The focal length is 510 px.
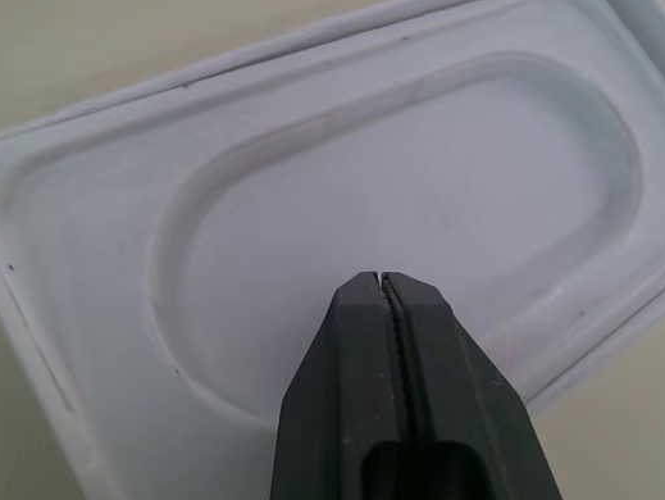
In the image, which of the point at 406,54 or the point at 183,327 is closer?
the point at 183,327

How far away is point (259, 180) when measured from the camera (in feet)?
0.352

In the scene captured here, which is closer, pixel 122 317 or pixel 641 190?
pixel 122 317

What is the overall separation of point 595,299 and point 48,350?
111 mm

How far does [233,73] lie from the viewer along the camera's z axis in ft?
0.373

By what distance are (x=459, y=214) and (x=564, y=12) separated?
0.263ft

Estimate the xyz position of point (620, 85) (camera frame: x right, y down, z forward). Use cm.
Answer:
(8.1, -4.6, 14.1)

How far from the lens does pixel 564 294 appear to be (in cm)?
11.1

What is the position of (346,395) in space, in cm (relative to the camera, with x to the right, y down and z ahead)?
(0.2, 1.7, 6.1)

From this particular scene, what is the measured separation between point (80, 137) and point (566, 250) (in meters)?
0.108

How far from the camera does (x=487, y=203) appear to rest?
4.64 inches

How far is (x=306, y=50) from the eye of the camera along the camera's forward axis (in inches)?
4.80

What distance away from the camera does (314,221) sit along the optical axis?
10.6cm

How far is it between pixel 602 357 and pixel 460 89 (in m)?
0.072

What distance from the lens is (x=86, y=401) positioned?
0.273 ft

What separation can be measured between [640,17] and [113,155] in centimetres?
15.4

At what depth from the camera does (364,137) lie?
116 millimetres

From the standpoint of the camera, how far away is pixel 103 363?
8.6 centimetres

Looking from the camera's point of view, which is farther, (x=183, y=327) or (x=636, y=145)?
(x=636, y=145)

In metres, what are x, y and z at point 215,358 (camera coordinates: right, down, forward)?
(-0.021, 0.020, 0.091)

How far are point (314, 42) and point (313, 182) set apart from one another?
41mm
